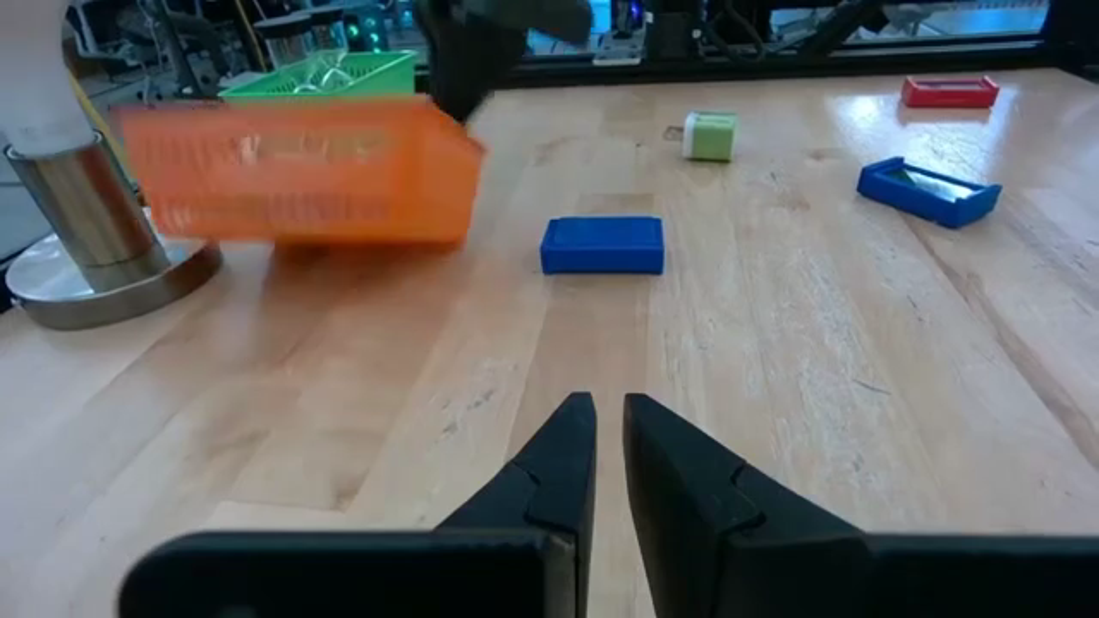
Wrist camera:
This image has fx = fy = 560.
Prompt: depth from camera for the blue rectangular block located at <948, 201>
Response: 11.4 inches.

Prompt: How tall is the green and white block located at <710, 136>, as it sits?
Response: 1.1 inches.

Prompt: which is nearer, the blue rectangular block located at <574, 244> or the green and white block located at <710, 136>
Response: The blue rectangular block.

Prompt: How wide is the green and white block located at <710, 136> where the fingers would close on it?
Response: 1.4 inches.

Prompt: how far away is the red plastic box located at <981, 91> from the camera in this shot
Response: 17.2 inches.

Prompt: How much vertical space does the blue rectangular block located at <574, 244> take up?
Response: 0.6 inches.

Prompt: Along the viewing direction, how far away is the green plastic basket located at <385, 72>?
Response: 18.9 inches.

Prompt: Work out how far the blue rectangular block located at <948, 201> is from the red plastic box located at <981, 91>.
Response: 9.0 inches.

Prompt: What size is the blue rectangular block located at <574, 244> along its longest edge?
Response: 2.3 inches.

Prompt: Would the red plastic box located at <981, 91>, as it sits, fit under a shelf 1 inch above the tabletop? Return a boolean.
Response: True

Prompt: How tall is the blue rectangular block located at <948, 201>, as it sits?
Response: 0.6 inches.

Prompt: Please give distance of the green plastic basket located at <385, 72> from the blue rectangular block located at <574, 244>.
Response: 12.1 inches.

